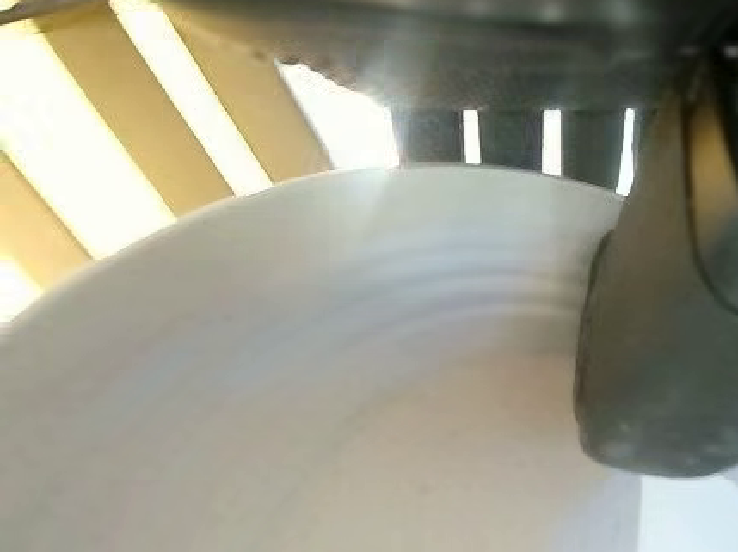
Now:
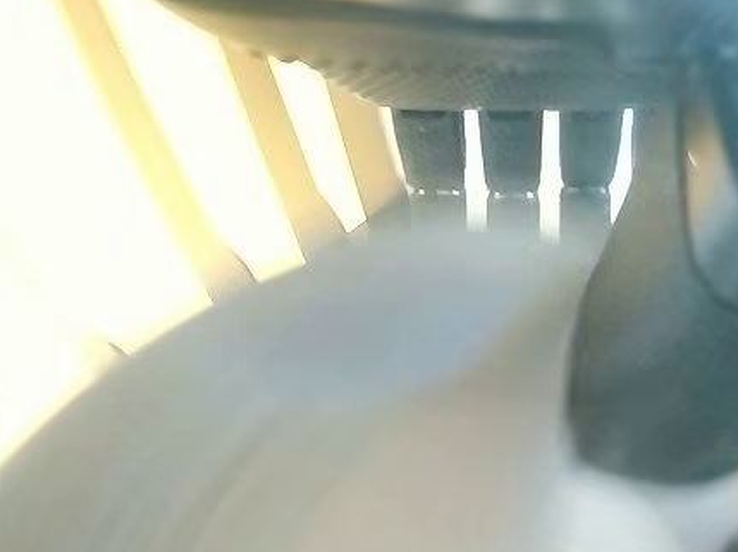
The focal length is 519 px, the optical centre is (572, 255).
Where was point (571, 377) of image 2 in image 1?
moved
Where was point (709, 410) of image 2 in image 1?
moved
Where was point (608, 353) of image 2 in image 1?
moved
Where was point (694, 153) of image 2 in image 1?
moved
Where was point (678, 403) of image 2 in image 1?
moved
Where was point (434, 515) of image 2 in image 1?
out of view
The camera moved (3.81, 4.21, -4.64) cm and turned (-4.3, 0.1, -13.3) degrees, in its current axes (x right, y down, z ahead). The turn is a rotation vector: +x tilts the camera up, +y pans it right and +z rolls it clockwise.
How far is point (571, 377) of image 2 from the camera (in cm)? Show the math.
Match in image 1: it moved, so can't triangulate
Depth by eye ≈ 7.5 cm
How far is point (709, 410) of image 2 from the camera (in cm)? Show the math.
Match in image 1: it moved, so can't triangulate
Depth by eye ≈ 6.8 cm
